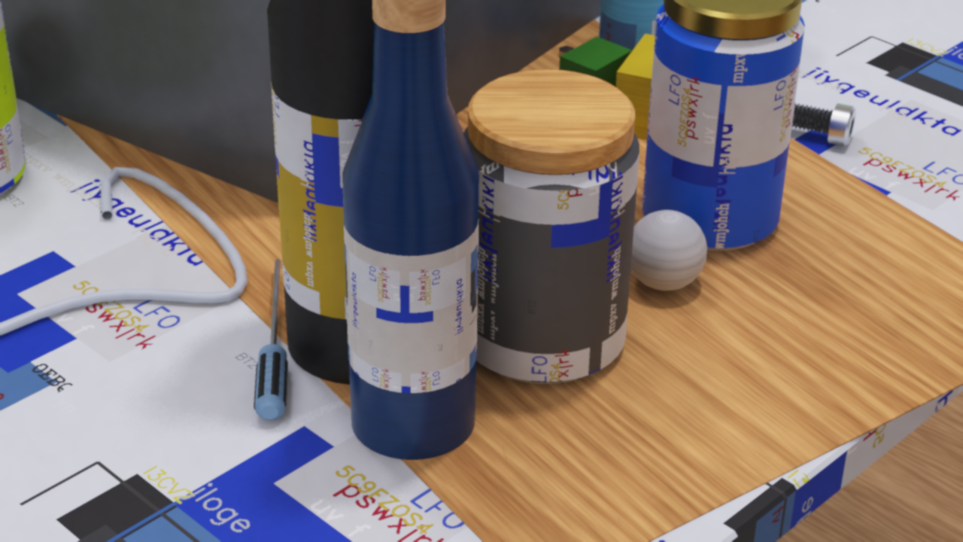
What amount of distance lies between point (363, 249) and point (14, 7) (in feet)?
1.335

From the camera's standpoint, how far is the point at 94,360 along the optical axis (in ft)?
2.868

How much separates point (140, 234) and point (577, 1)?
1.191 feet

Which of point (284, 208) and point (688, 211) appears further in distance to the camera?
point (688, 211)

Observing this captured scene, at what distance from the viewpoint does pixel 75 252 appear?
37.59 inches

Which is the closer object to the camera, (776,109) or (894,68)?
(776,109)

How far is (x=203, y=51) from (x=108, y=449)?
0.260 meters

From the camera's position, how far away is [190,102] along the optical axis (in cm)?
100.1

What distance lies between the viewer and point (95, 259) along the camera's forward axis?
0.950 m

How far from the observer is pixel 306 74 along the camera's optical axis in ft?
2.518

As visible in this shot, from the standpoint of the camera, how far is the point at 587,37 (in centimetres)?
117.8

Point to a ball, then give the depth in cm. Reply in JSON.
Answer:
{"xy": [667, 250], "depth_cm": 90.3}

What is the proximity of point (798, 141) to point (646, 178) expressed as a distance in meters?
0.146

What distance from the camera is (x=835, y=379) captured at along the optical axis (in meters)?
0.868

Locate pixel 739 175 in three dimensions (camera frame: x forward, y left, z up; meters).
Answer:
(0.929, -0.138, 0.051)

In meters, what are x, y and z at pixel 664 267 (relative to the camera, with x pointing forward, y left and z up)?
(0.905, -0.096, 0.002)

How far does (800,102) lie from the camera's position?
1.109 meters

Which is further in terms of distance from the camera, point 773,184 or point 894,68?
point 894,68
